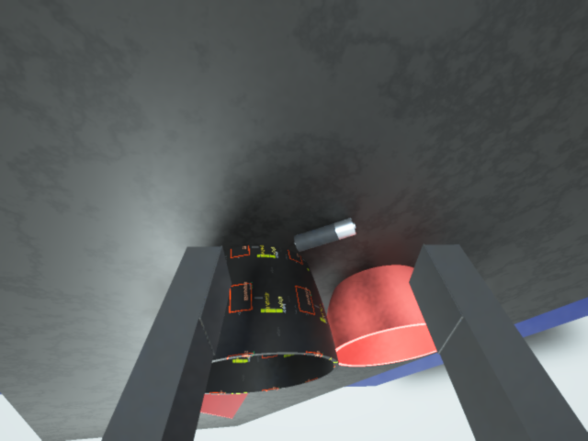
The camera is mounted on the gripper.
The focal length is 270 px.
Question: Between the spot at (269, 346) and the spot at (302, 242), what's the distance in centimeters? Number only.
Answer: 8.4

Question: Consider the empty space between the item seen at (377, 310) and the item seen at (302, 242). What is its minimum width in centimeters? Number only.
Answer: 7.6

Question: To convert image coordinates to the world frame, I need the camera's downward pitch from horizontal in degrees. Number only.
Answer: 40

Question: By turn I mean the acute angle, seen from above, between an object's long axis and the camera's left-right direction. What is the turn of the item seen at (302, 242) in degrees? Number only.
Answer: 21

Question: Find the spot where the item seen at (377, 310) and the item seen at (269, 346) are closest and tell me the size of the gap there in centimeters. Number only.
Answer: 1.5

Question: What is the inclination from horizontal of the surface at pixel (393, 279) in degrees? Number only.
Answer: 71

